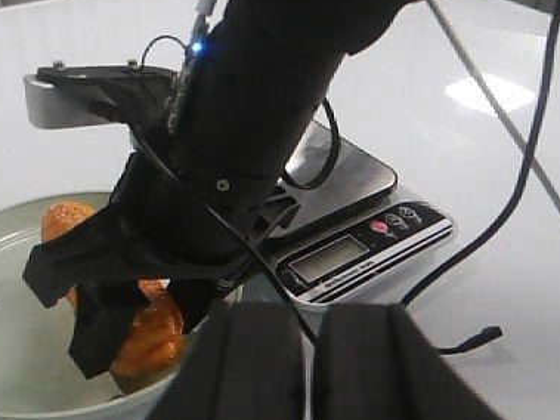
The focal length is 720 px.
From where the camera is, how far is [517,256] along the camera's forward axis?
52.4 centimetres

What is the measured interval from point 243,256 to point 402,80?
454mm

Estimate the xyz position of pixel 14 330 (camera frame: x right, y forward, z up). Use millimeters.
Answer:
(-155, 436, -70)

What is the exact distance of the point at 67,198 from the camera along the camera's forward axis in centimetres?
51.7

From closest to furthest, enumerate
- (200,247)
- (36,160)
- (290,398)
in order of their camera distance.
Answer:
(290,398) < (200,247) < (36,160)

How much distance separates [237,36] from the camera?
28.9 cm

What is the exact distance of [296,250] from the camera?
48.1 centimetres

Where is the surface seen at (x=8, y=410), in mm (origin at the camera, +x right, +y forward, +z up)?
(-141, 390, -104)

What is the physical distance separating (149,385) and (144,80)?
0.518 ft

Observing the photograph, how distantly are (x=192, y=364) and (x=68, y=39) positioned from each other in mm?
791

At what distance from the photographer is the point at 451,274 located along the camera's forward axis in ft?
1.657

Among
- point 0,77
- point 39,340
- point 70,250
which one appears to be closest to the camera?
point 70,250

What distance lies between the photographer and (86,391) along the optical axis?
402 mm

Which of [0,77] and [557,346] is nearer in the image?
[557,346]

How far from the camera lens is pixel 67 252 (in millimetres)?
321

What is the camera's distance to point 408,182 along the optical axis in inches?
23.64

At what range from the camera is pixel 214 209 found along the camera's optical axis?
33.0 centimetres

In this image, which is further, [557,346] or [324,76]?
[557,346]

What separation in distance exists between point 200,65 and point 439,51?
1.907ft

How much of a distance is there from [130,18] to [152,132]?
0.596m

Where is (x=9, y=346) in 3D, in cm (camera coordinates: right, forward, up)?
(-15.3, 42.6, -7.7)

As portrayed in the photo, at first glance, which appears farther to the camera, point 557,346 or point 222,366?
point 557,346

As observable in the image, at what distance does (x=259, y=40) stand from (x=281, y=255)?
8.48 inches
